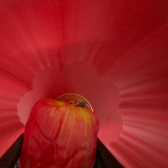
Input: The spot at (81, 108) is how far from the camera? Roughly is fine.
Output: Approx. 0.08 meters
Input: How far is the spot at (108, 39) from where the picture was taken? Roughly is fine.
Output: Approx. 0.10 meters
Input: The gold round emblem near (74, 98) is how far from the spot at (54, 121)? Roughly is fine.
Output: Approx. 0.06 meters
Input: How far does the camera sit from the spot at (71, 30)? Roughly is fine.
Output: Approx. 0.09 meters
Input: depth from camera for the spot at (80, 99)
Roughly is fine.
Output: Approx. 0.12 meters
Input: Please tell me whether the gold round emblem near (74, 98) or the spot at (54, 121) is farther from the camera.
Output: The gold round emblem near (74, 98)
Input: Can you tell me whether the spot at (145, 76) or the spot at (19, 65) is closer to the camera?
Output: The spot at (19, 65)
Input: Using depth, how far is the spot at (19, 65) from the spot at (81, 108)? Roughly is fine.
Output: Approx. 0.08 meters
